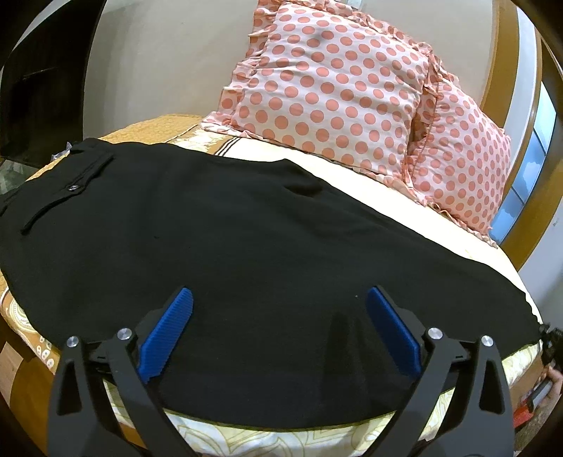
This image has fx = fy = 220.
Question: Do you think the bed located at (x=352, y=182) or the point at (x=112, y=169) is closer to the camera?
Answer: point at (x=112, y=169)

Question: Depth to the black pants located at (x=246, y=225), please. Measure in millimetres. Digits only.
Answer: 172

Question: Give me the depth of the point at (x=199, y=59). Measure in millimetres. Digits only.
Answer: 440

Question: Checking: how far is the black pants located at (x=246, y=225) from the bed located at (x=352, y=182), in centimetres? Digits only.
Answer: 27.6

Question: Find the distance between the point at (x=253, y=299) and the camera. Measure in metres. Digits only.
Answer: 0.125

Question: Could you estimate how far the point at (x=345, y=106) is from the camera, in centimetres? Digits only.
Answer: 39.6

